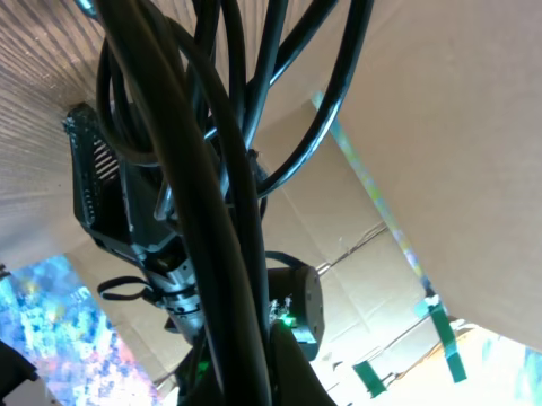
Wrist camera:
Give me the depth of pixel 393,53.
A. 1542 millimeters
B. 659 millimeters
C. 1008 millimeters
D. 431 millimeters
B
what is distance of pixel 539,26 to the camera
A. 406 millimeters
B. 725 millimeters
A
Depth estimate for pixel 391,177, please.
A. 961 millimeters
B. 2035 millimeters
C. 4308 millimeters
A
Is pixel 316,317 farther from the camera than pixel 114,270?
A. Yes
B. No
B
Distance of pixel 73,53 from the lens?
A. 176 millimeters
B. 101 millimeters
A
Does pixel 322,379 lie beyond 600 millimeters of the camera?
A. No
B. Yes
B
what is distance between pixel 114,270 and pixel 73,53
A. 487 millimeters
B. 938 millimeters
B
